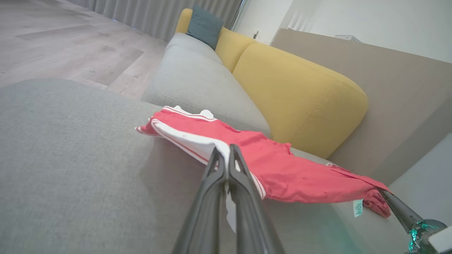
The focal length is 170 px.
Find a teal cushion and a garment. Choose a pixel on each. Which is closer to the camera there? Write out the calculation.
Teal cushion: at (204, 26), depth ≈ 245.2 cm
Garment: at (292, 179), depth ≈ 30.4 cm
Compare the depths: 30.4 < 245.2
Closer to the camera: garment
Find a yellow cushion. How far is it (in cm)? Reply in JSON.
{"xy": [311, 102], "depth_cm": 71.5}
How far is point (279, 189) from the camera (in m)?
0.270
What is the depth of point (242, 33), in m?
2.721
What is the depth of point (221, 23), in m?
2.589
